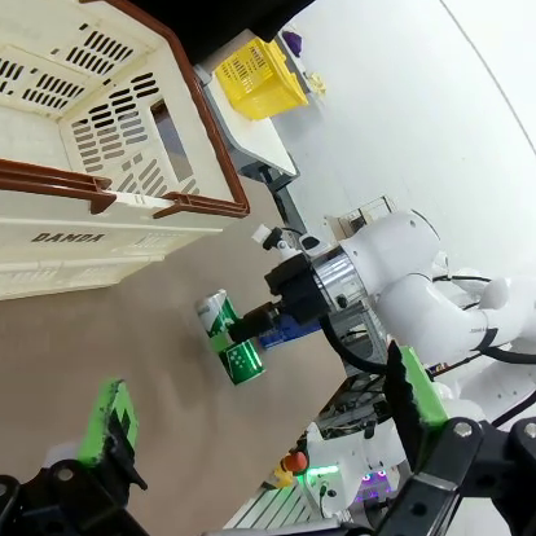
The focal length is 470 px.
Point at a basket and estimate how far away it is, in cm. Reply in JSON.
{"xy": [260, 86], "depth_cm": 155.1}
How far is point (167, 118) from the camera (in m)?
0.553
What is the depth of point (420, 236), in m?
0.599
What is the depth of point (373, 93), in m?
4.407
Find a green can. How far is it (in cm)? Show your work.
Location: (240, 359)
Edge pixels: (206, 296), (251, 378)
Apparent size = sqrt((251 - 206)**2 + (378 - 296)**2) = 94 px
Actual size ~ 13.7 cm
Depth = focal length * actual size / apparent size = 470 * 13.7 / 94 = 68.5 cm
